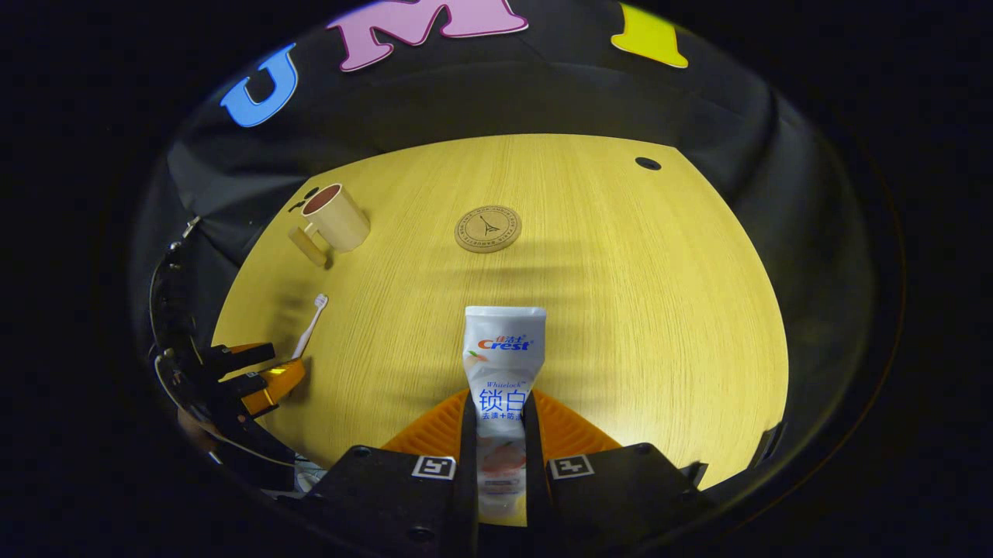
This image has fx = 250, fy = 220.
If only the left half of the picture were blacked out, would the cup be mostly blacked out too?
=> yes
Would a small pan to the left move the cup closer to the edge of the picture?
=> no
